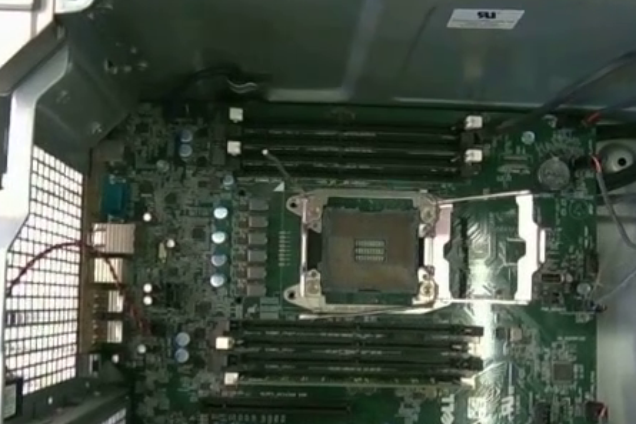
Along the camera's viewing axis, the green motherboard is 0.35 m out.
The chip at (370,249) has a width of 0.06 m.
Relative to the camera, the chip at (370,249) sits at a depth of 0.35 m.
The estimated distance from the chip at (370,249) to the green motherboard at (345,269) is 0.02 m.
